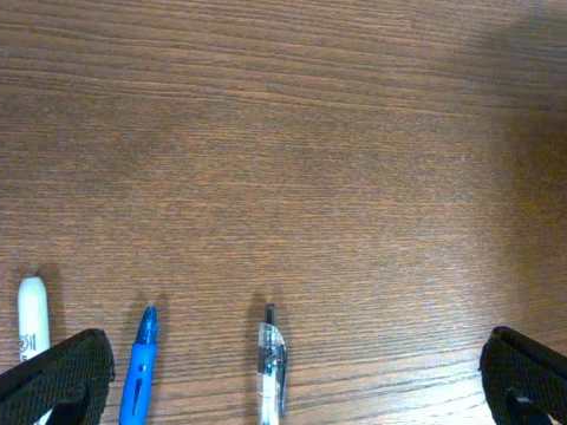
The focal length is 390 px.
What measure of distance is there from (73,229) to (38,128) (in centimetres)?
5.3

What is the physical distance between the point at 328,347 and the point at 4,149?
0.613ft

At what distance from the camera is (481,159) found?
220 millimetres

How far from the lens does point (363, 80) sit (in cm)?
21.7

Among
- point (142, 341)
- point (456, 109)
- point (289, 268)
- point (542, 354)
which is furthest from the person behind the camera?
point (456, 109)

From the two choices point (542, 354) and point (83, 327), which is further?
point (83, 327)

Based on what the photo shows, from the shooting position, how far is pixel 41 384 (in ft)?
0.239

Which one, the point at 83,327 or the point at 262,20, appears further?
the point at 262,20

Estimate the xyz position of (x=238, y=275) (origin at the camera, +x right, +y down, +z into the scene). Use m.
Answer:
(-0.023, 0.032, 0.196)

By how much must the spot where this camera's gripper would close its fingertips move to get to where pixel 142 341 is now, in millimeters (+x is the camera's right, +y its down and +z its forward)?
(-68, 25, 83)

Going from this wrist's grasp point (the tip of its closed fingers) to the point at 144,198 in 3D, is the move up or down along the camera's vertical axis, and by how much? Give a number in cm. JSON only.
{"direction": "up", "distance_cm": 4.1}

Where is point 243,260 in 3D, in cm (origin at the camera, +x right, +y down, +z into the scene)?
(-2.0, 2.4, 19.7)

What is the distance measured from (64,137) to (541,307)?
0.904 ft

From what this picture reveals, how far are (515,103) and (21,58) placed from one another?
27.4 centimetres

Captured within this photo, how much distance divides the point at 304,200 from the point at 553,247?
6.06 inches

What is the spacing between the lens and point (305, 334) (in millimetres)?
197

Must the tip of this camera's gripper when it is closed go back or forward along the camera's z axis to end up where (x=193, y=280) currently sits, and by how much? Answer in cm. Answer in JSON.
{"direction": "forward", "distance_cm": 9.8}

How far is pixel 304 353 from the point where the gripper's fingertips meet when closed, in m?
0.108

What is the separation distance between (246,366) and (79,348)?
119mm

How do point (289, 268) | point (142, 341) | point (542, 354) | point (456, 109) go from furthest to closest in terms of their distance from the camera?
point (456, 109) > point (289, 268) > point (142, 341) > point (542, 354)

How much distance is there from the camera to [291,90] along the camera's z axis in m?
0.211

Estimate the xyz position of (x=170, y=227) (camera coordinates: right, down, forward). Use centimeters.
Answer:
(-5.6, 0.7, 19.5)

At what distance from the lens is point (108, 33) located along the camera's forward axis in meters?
0.202

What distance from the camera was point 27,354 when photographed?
0.170 metres

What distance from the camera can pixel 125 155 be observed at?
196 millimetres

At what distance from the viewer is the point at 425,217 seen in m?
0.212
